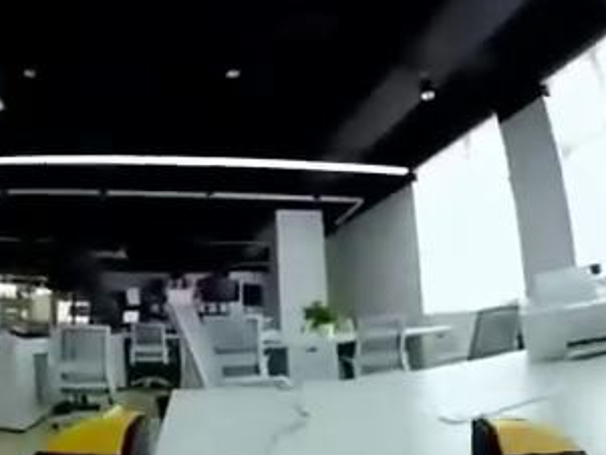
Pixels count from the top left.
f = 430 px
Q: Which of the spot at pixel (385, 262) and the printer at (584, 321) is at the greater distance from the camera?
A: It's the spot at pixel (385, 262).
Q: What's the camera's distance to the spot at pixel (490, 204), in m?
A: 3.84m from the camera.
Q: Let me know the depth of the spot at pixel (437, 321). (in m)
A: Roughly 4.48m from the viewpoint.
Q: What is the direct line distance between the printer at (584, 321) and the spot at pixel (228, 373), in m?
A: Close to 2.52m.
